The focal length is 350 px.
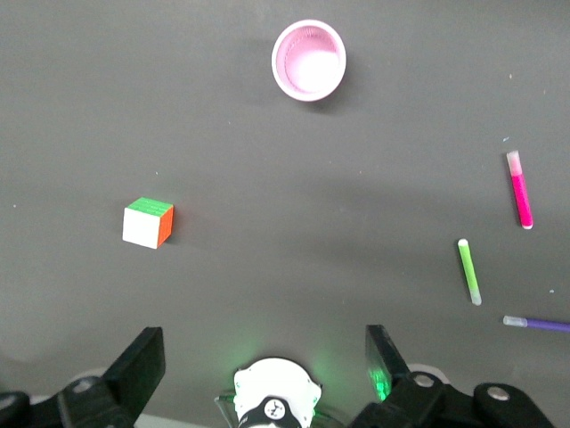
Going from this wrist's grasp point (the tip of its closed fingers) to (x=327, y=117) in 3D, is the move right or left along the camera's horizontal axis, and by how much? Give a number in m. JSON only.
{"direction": "right", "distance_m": 0.071}

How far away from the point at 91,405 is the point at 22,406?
0.81 inches

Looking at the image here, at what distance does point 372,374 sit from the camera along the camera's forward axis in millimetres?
139

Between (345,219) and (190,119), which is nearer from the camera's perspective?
(190,119)

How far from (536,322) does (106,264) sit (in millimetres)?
814

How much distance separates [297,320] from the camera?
0.676 m

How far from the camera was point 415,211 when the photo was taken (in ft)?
1.876

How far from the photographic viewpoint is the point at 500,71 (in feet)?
1.586

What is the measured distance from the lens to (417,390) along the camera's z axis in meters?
0.100

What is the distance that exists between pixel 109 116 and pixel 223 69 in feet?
0.689

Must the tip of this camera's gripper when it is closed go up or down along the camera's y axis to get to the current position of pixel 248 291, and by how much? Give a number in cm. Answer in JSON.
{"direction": "down", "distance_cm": 7.8}

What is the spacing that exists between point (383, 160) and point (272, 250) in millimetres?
246

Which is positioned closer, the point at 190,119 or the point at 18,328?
the point at 190,119

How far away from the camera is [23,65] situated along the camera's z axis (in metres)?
0.546

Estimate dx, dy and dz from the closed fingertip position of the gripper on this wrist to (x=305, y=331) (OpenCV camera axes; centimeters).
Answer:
(4.6, 16.2, 51.9)

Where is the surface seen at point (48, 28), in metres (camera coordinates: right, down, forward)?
(-0.364, -0.289, 0.522)

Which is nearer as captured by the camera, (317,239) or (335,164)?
(335,164)

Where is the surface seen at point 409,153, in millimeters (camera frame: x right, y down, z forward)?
(190, -100, 538)

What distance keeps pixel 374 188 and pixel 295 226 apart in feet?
0.487

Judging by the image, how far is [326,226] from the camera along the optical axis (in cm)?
59.6

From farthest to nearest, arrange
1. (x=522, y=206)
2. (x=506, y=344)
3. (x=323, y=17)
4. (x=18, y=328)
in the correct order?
(x=18, y=328), (x=506, y=344), (x=522, y=206), (x=323, y=17)

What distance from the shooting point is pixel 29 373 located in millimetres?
807

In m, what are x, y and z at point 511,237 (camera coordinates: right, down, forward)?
(0.374, 0.033, 0.572)

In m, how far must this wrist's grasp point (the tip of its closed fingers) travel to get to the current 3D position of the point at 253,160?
0.434

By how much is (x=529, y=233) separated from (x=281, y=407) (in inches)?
20.69

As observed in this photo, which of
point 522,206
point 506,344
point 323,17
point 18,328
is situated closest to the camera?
point 323,17

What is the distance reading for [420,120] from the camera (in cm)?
51.8
